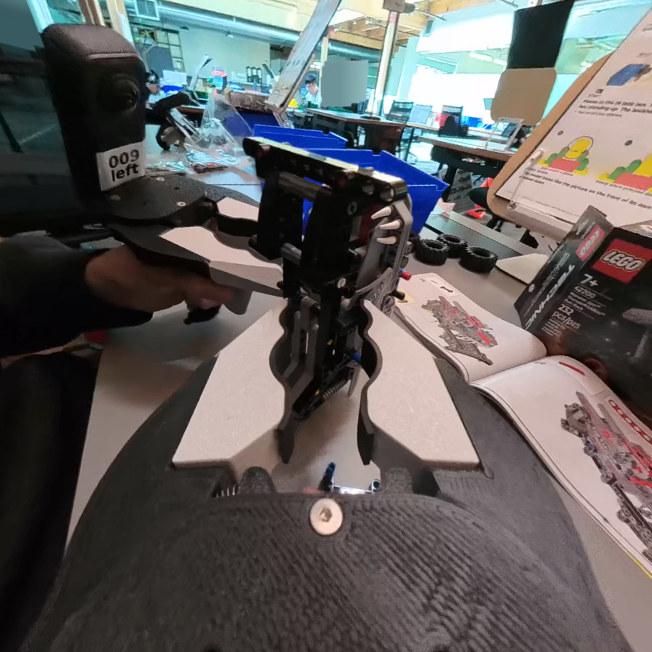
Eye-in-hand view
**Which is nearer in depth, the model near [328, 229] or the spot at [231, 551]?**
spot at [231, 551]

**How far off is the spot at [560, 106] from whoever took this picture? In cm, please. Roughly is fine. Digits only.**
40

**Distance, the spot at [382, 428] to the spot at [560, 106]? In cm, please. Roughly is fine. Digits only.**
59

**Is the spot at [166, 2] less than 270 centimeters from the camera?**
no

